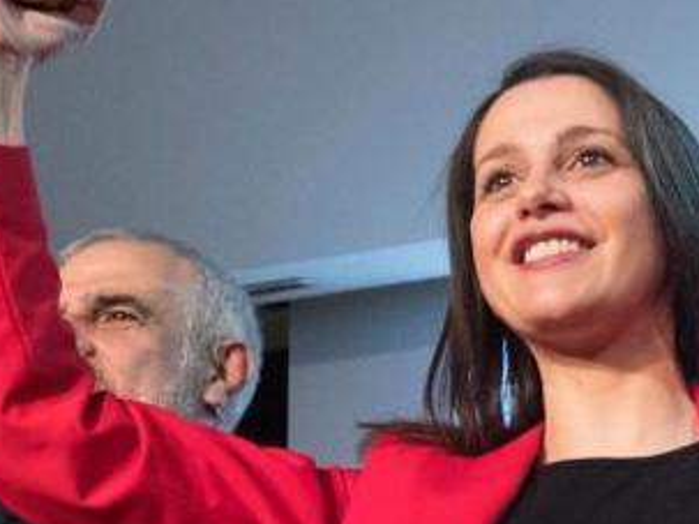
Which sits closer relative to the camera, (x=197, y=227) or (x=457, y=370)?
(x=457, y=370)

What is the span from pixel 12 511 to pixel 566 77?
1.73 ft

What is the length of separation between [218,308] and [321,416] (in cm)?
383

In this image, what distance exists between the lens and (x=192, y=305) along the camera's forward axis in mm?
2004

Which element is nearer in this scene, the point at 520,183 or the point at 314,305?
the point at 520,183

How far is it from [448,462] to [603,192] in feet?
0.73

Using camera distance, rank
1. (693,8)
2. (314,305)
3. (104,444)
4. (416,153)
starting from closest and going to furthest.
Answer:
(104,444), (693,8), (416,153), (314,305)

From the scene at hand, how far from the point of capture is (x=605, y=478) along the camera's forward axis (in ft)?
4.18

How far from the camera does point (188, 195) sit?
5052 mm

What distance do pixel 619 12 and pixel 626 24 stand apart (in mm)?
50

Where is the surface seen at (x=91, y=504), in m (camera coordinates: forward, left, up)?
(1.24, 0.16, -0.15)

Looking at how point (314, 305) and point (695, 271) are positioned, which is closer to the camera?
point (695, 271)

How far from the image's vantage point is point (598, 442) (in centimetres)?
133

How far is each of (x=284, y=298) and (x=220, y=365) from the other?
12.6ft

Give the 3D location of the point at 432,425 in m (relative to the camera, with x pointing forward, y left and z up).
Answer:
(1.42, -0.06, -0.12)

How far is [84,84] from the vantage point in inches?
174

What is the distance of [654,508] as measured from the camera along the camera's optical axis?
1230 millimetres

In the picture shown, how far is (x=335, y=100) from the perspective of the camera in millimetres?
4467

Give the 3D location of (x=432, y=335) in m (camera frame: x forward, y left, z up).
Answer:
(5.72, -0.25, -0.22)

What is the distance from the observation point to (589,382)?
4.47 ft

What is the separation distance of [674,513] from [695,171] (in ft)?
0.95

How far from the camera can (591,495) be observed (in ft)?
4.14

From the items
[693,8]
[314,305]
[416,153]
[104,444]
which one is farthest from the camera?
[314,305]
